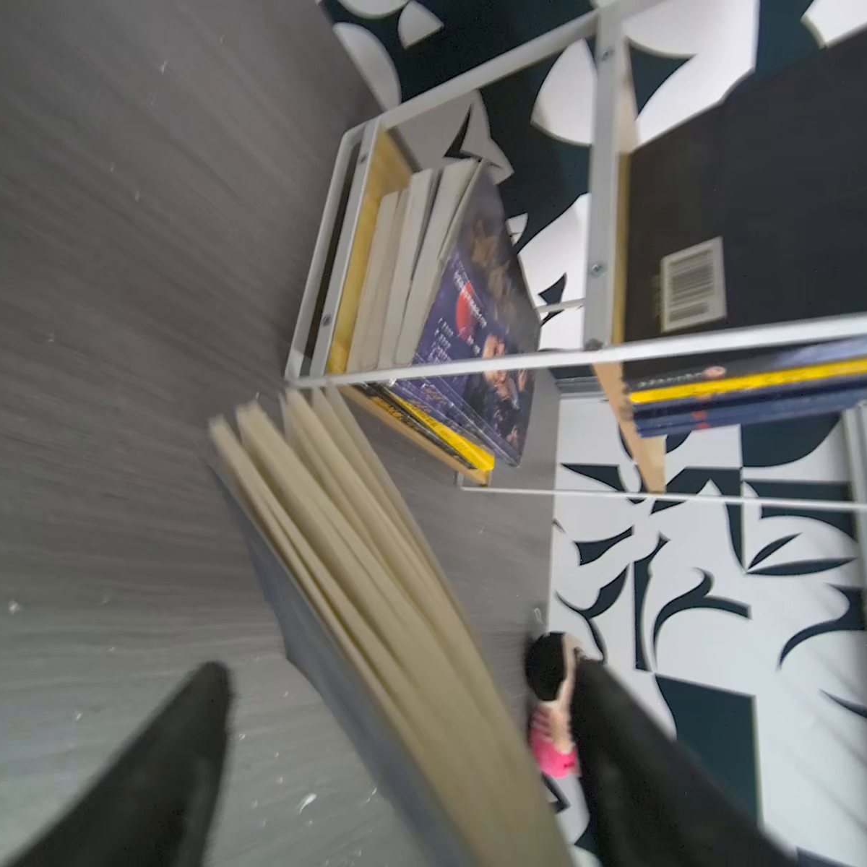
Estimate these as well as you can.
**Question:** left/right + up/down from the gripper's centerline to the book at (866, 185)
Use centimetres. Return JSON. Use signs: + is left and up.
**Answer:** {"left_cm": -19.9, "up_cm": 7.8}

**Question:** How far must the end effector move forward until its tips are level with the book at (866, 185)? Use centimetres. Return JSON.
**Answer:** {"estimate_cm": 16.0}

